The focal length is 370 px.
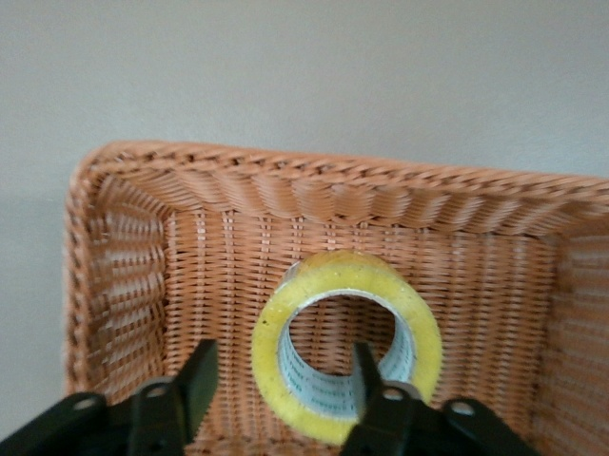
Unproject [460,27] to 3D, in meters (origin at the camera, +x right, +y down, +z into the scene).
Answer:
(0.104, -0.140, 0.250)

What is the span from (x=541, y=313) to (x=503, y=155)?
0.115m

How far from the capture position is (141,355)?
0.846ft

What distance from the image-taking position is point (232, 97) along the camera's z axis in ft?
0.848

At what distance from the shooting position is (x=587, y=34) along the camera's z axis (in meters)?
0.248

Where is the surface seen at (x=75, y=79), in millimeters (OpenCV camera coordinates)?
(-165, -109, 261)

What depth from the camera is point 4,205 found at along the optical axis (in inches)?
10.64

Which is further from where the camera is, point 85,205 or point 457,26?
point 457,26

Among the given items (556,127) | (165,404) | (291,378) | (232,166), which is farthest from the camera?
(556,127)

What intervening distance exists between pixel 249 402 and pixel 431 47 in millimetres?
287

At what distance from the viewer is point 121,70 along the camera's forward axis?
259 mm

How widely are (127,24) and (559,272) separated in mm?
347

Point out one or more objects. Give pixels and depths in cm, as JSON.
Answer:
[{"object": "tape", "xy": [332, 277], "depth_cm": 21.0}]

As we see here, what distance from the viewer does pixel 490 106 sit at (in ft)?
0.833

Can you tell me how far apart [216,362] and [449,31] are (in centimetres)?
25.4

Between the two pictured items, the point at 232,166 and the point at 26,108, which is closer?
the point at 232,166

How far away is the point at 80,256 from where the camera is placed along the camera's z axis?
0.210 meters

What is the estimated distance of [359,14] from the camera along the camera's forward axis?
0.251 m
